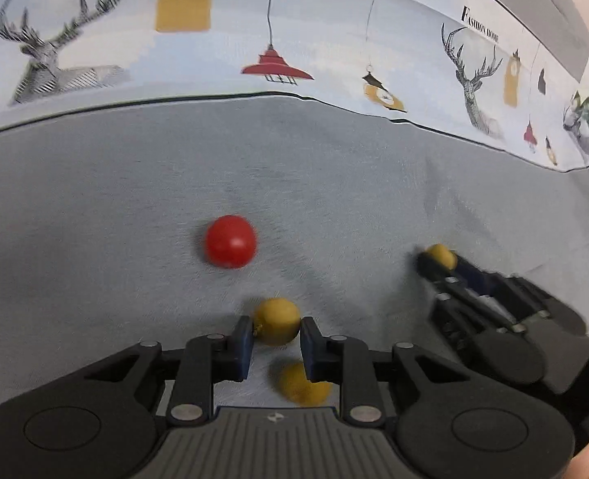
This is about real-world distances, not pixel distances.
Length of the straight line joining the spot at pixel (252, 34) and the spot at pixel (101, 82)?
about 17.0 centimeters
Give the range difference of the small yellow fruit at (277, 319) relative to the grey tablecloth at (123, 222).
about -2.3 centimeters
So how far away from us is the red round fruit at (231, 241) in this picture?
about 16.2 centimeters
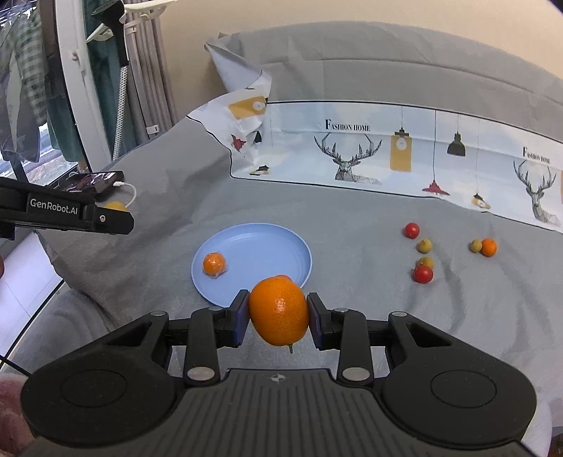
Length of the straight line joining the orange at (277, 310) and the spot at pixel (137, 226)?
about 37.7 centimeters
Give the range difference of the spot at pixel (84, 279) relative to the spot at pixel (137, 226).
about -9.6 centimeters
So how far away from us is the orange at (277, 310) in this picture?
about 12.1 centimeters
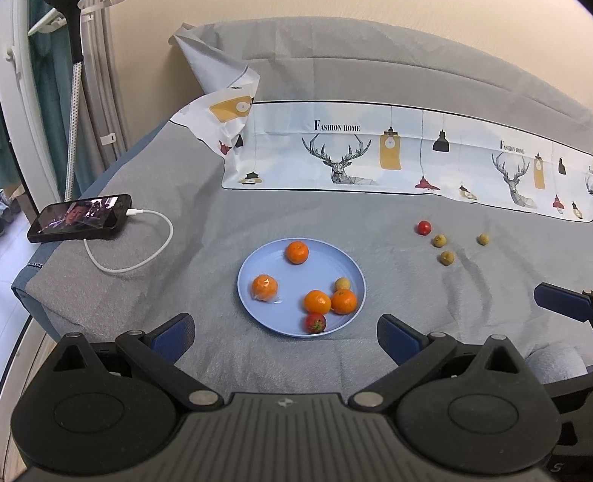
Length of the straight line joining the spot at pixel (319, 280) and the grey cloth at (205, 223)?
about 24.3 centimeters
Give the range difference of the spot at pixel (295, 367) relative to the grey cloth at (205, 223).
about -17.9 centimeters
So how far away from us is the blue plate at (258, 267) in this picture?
about 45.9 centimeters
